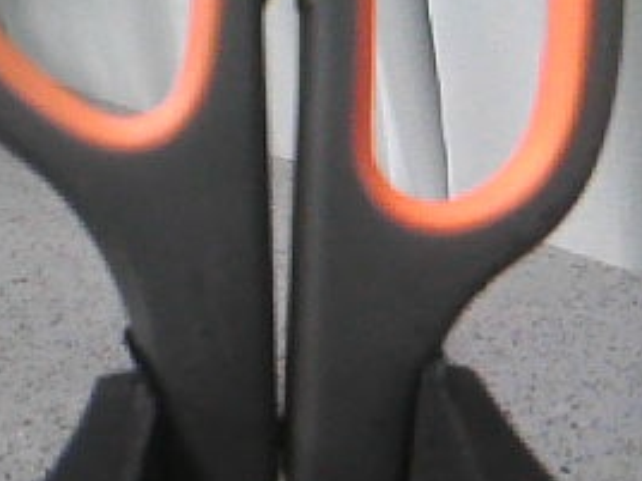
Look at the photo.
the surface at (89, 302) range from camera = 19 inches
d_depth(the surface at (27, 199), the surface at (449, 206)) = 19 inches
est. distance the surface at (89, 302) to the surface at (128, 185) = 15 inches
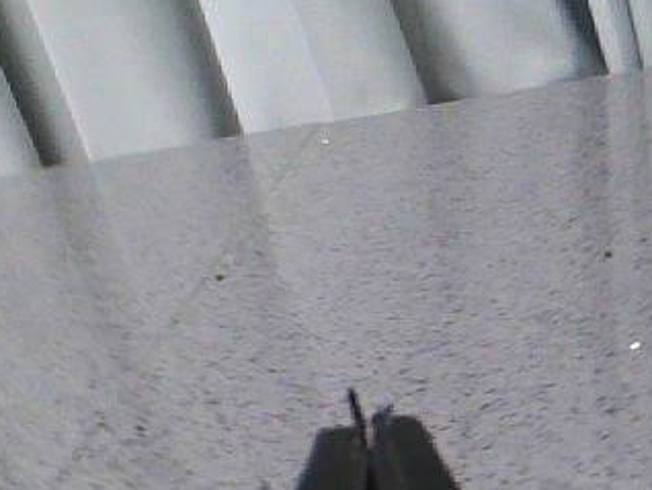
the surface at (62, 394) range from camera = 15 inches
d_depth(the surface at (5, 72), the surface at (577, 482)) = 19 inches
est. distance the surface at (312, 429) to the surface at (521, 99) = 13 inches
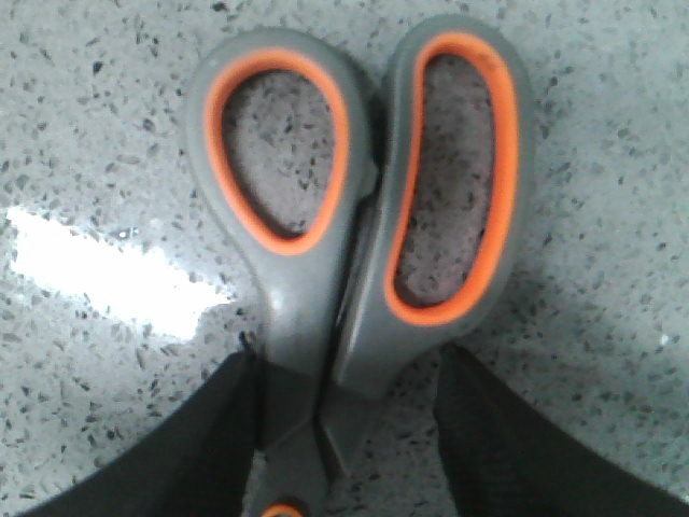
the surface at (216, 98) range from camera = 4 inches
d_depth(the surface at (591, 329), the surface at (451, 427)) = 1 inch
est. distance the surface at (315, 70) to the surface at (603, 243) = 3 inches
